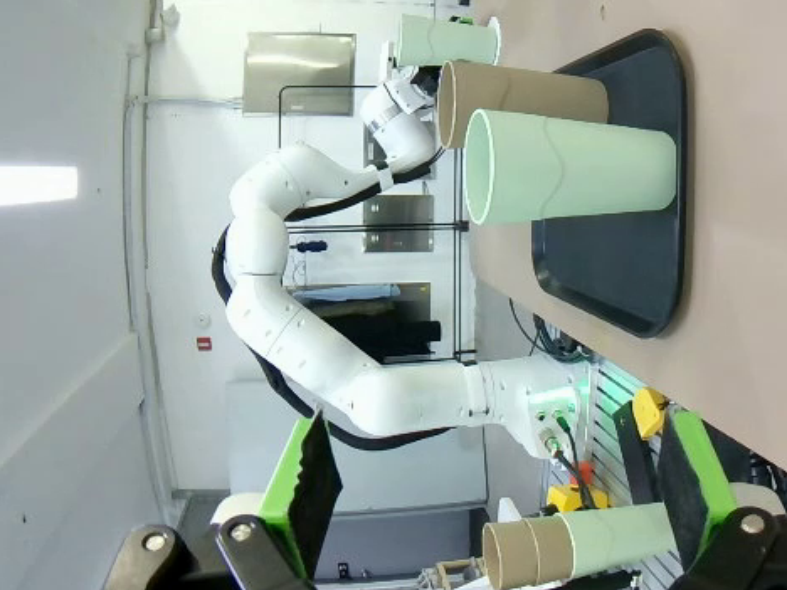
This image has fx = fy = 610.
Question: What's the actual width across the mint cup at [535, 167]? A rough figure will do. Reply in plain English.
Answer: The width of the mint cup at [535, 167] is 0.07 m.

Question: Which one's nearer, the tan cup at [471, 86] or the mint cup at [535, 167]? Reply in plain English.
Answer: Of the tan cup at [471, 86] and the mint cup at [535, 167], the shallower in depth is the mint cup.

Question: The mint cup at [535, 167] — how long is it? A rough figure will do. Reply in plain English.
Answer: The longest side of the mint cup at [535, 167] is approximately 0.17 m.

